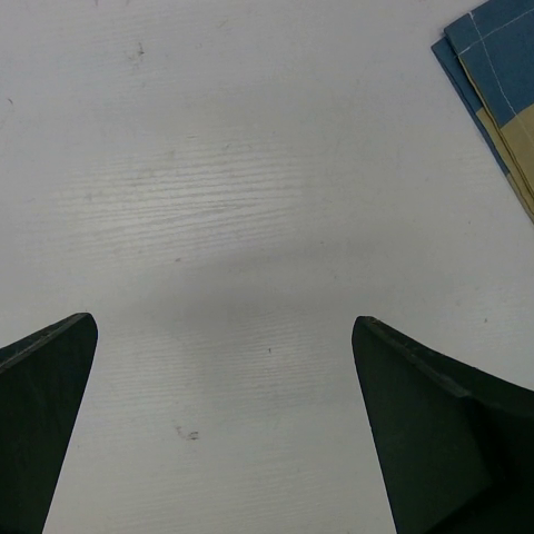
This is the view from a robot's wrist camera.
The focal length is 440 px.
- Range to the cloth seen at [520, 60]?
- About 0.301m.
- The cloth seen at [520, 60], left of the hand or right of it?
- Right.
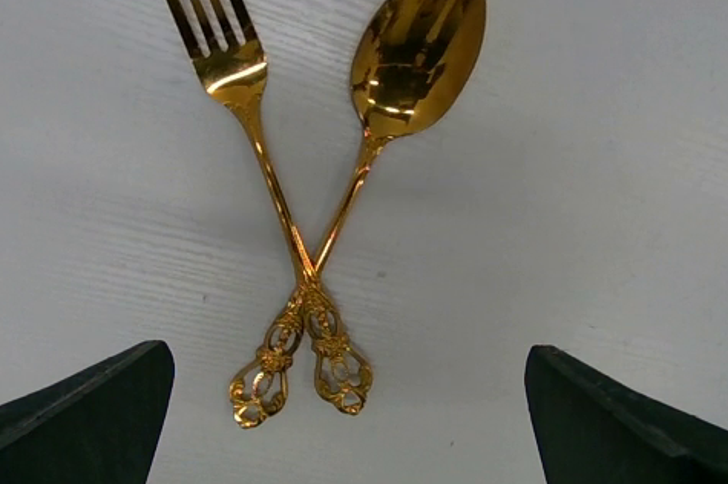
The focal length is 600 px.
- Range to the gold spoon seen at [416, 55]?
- About 0.209m.
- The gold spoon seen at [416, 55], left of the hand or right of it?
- Right.
